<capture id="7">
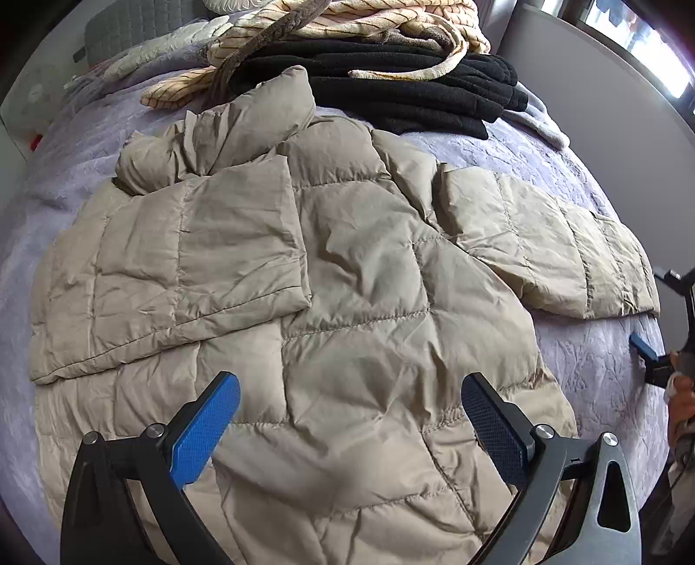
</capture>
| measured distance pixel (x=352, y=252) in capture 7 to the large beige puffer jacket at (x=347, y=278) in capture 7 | 2.0cm |
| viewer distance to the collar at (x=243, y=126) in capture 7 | 19.6cm |
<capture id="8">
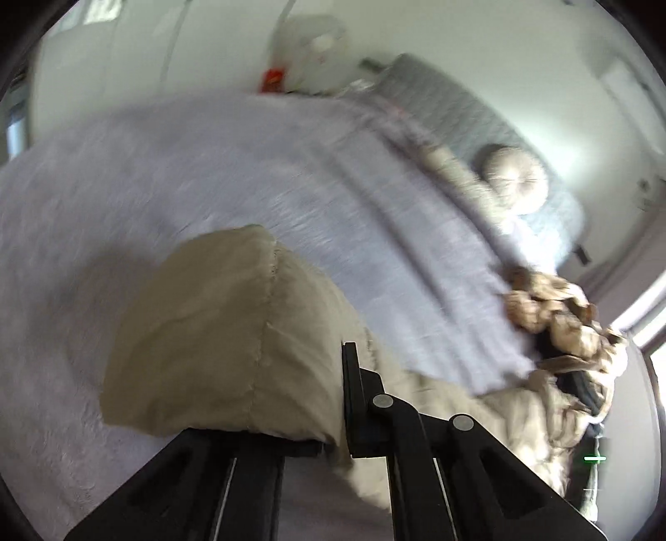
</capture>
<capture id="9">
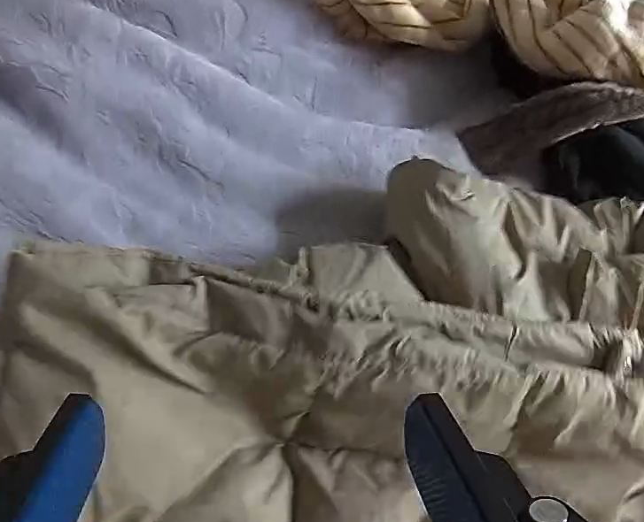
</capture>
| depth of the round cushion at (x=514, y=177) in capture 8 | 107.4cm |
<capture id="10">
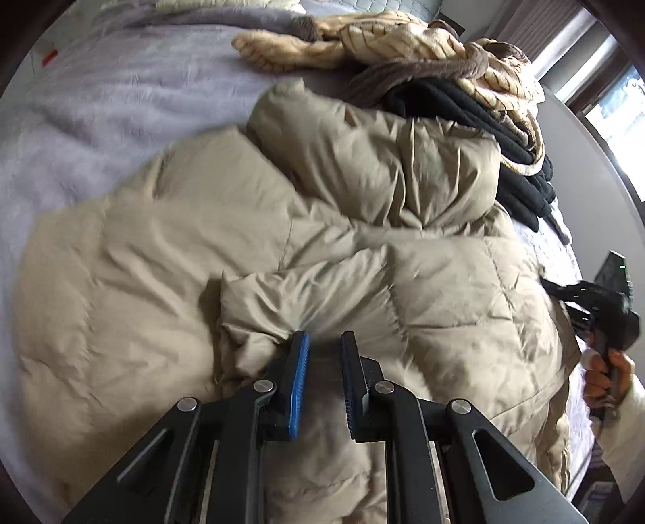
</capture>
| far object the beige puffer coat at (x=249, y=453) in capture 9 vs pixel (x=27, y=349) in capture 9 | The beige puffer coat at (x=249, y=453) in capture 9 |
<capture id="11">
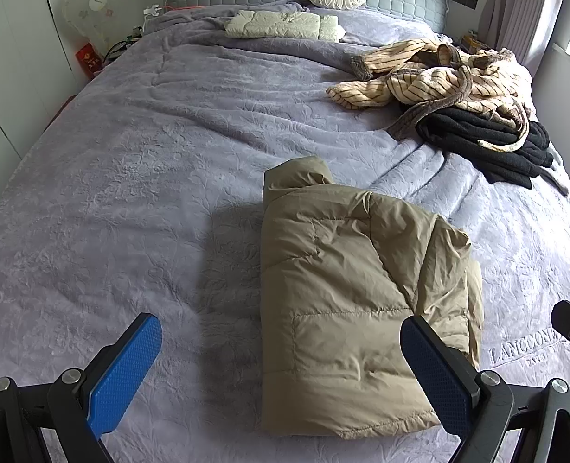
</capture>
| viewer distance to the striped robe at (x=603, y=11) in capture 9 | 36.5cm |
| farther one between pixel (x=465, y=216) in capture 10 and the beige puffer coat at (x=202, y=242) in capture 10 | Pixel (x=465, y=216) in capture 10 |
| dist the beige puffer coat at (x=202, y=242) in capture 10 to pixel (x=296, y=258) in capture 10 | 4.7cm |
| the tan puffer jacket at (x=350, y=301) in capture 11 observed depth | 29.9cm |
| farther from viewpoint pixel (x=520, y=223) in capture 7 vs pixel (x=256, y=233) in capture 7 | Pixel (x=520, y=223) in capture 7 |
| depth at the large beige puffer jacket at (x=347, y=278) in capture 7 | 18.1cm |
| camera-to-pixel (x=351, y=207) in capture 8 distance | 42.7cm |
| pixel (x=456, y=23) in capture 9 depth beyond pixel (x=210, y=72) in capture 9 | 8.6cm |
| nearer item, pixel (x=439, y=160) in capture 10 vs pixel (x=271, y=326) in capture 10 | Pixel (x=271, y=326) in capture 10 |
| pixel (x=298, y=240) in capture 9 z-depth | 32.8cm |
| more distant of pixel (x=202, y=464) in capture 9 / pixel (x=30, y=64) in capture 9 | Pixel (x=30, y=64) in capture 9 |
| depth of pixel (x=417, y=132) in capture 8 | 108.5cm |
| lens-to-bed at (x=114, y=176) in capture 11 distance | 57.8cm |
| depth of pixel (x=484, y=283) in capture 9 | 27.9cm |
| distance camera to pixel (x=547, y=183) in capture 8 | 101.7cm |
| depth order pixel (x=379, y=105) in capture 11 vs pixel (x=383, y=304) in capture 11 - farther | Pixel (x=379, y=105) in capture 11 |
